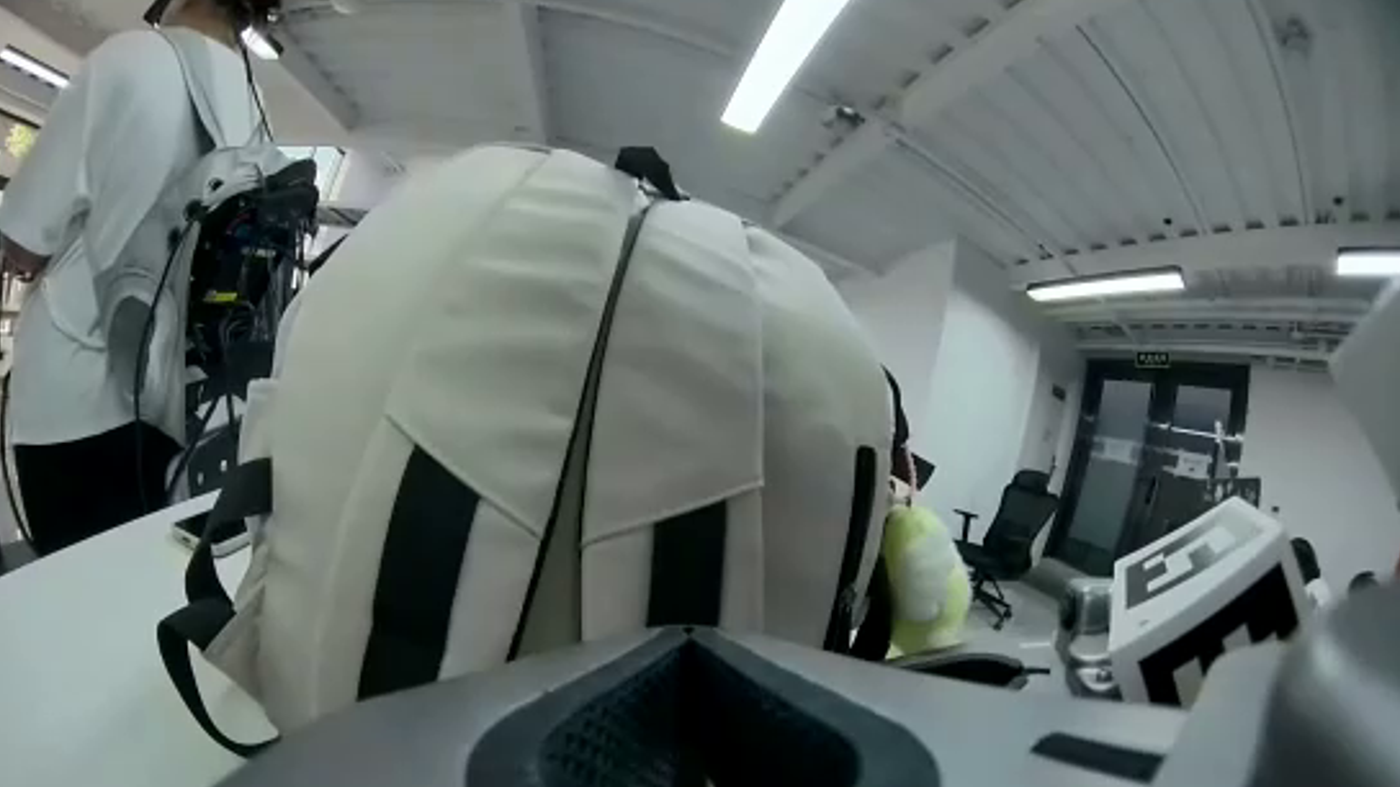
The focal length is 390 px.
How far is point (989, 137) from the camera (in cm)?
155.3
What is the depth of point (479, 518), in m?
0.11
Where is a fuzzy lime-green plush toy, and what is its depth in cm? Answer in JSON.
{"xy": [927, 577], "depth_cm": 18.5}
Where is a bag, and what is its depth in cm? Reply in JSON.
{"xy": [562, 407], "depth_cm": 13.1}
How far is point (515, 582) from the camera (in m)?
0.12
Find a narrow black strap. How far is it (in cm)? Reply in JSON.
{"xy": [688, 543], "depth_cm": 13.0}
